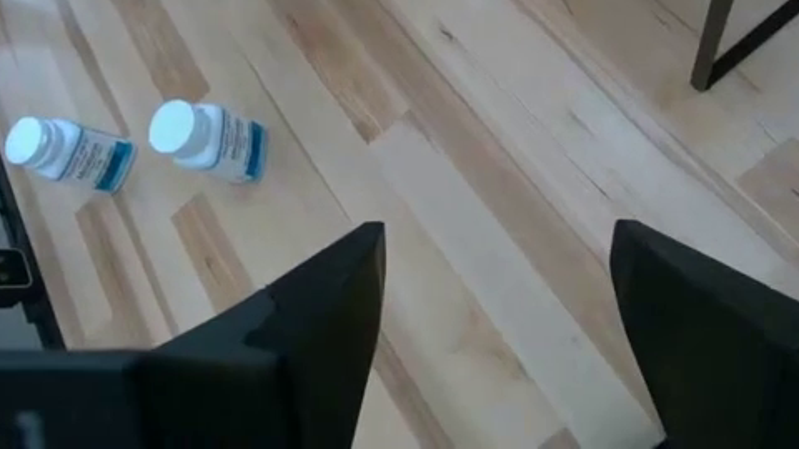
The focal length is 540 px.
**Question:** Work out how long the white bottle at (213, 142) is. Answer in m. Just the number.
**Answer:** 0.085

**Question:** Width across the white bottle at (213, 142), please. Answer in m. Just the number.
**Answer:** 0.047

